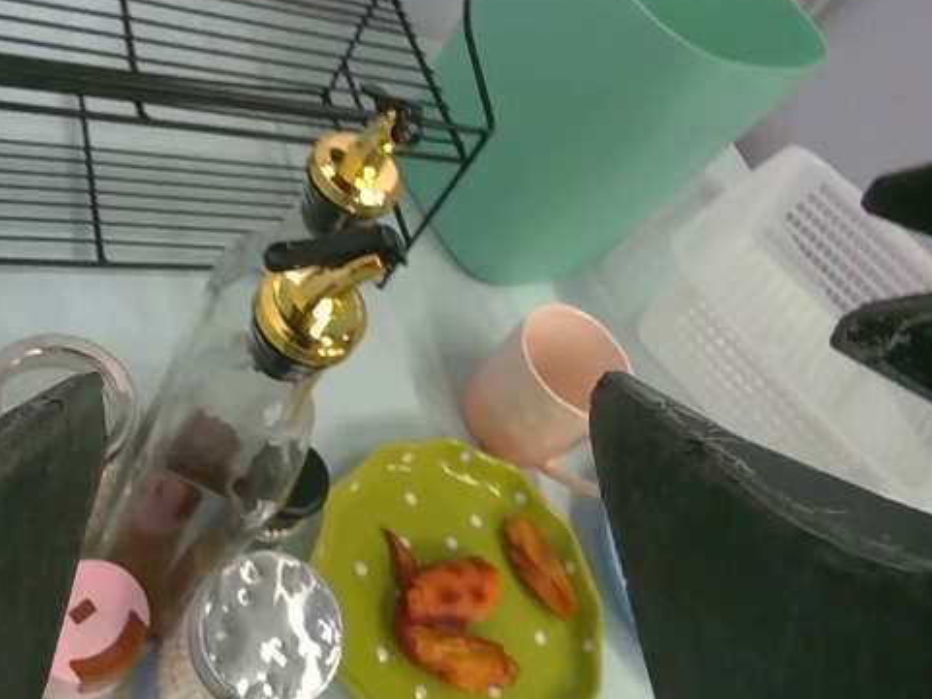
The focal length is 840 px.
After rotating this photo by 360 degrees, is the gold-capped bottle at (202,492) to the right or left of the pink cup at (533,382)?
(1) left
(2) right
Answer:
1
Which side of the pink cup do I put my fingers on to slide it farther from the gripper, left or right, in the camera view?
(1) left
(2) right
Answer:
1
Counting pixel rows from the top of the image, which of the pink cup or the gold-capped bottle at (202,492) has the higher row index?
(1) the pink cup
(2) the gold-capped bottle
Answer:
2
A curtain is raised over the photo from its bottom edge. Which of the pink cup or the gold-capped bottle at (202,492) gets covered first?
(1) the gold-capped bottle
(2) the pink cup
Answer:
1
